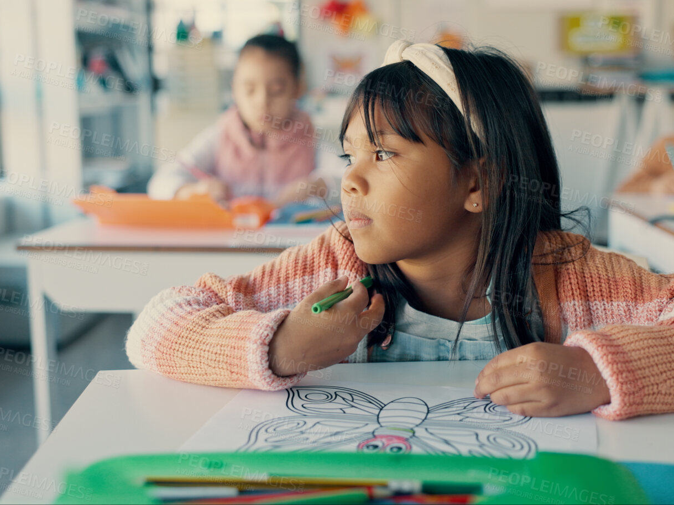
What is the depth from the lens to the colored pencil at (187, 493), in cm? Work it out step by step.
Opposite edges: (148, 493), (238, 492)
Physical size across the line of sight ≈ 7.1 cm
Apparent size = √((238 - 148)² + (493 - 492)²) = 90 px
Focal length ≈ 800 px
Distance from the camera = focal length × physical size / apparent size = 800 × 7.1 / 90 = 63.1 cm
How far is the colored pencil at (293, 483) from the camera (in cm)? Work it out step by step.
Opposite edges: (148, 485), (481, 485)
Physical size across the line of sight ≈ 26.9 cm
Apparent size = 481 - 148 = 333 px
Distance from the camera = focal length × physical size / apparent size = 800 × 26.9 / 333 = 64.6 cm
